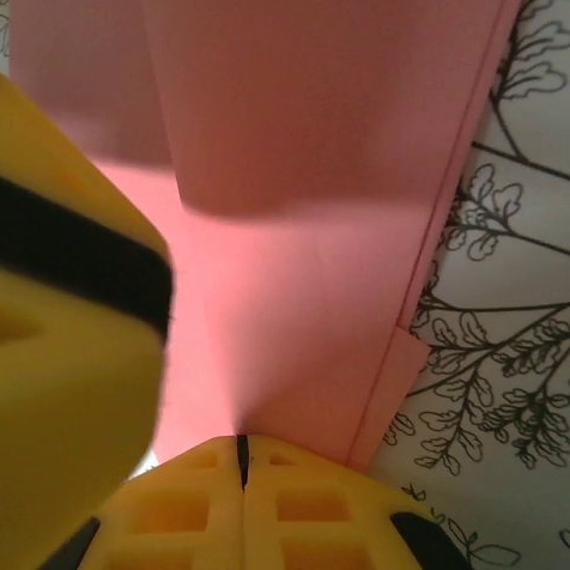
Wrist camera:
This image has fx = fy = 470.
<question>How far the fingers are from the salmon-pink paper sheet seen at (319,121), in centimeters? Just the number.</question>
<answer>6.5</answer>
